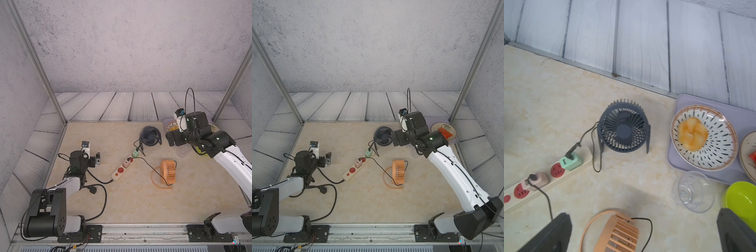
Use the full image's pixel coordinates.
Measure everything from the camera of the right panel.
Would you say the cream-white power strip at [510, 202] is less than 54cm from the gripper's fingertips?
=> yes
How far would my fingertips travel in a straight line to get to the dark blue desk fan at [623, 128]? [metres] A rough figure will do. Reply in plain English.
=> The dark blue desk fan at [623, 128] sits 0.27m from the gripper's fingertips.
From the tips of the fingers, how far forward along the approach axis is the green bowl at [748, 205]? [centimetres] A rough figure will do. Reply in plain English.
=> The green bowl at [748, 205] lies ahead of the gripper tips, along the gripper axis, by 20cm.
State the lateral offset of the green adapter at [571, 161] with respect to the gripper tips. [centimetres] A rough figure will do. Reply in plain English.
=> The side offset from the fingertips to the green adapter at [571, 161] works out to 16cm left.
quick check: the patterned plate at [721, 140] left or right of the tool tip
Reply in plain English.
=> Aligning the TCP with the patterned plate at [721, 140] requires a shift to the right.
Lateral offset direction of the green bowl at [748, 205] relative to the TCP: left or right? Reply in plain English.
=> Relative to the end effector, the green bowl at [748, 205] falls on the right.
